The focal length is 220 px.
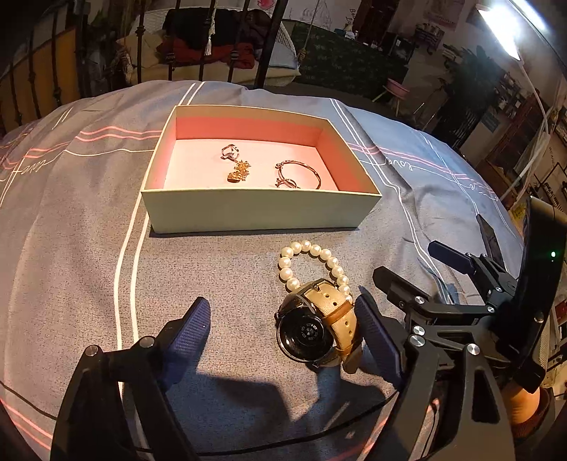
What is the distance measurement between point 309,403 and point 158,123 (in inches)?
14.03

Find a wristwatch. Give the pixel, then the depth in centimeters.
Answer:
(311, 327), 13.1 centimeters

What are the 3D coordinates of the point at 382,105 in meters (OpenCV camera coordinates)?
(1.382, -1.842, 2.370)

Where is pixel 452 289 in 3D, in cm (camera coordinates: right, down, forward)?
(20.7, 6.2, 20.2)

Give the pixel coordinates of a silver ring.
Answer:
(229, 151)

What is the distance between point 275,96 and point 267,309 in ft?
1.325

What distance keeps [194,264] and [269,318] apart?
0.067 m

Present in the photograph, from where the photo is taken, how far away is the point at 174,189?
128 millimetres

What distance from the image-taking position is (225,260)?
16.0 cm

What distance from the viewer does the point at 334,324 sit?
0.100 metres

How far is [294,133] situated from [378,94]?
9.866 ft

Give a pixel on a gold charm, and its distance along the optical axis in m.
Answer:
(239, 172), 0.218 m

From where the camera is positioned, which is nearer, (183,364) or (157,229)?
(183,364)

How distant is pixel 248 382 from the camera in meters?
0.113

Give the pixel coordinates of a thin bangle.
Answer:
(299, 173)

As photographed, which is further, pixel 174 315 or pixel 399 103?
pixel 399 103

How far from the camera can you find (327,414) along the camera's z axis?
108 millimetres

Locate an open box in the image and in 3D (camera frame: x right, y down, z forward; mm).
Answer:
[260, 209], at (-17, -23, 164)

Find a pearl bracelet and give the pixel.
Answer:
(311,264)

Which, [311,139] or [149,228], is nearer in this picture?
[149,228]

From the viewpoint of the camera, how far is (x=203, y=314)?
0.329 feet

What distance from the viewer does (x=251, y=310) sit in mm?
143

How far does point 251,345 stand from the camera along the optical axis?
129 mm
